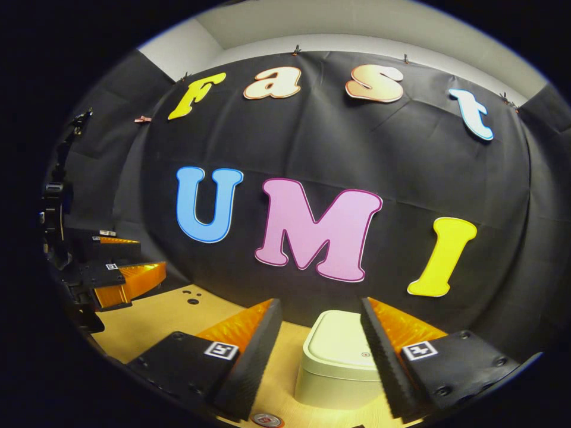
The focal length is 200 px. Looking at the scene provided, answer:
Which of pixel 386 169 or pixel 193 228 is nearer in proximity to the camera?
pixel 386 169

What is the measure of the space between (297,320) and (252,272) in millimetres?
276

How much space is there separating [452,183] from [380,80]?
44.6 centimetres

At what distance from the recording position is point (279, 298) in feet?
2.047

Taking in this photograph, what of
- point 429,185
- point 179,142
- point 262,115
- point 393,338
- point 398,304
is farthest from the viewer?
point 179,142

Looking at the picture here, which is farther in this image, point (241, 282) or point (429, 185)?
point (241, 282)

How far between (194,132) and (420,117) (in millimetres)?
765

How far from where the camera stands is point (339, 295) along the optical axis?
1.761ft

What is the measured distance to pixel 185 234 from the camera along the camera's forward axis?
693mm

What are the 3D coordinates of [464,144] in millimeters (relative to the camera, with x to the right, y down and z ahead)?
(531, -263, 360)

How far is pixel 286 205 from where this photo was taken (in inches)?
21.57

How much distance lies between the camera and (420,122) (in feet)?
1.333

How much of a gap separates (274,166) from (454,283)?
71.4 centimetres

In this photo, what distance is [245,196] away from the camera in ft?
1.939

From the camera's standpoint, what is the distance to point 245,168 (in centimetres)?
58.2

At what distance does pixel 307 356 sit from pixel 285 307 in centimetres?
45.0

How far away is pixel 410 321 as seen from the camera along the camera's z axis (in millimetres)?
80

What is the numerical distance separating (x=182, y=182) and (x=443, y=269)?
945 mm

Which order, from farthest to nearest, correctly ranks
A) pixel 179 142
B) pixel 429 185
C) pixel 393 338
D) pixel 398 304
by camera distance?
pixel 179 142 > pixel 398 304 > pixel 429 185 > pixel 393 338

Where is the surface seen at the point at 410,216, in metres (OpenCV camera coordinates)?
(0.332, 0.005, 0.435)

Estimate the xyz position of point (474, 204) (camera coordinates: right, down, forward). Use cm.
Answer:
(55.2, -4.3, 36.1)

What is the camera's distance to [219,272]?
27.12 inches
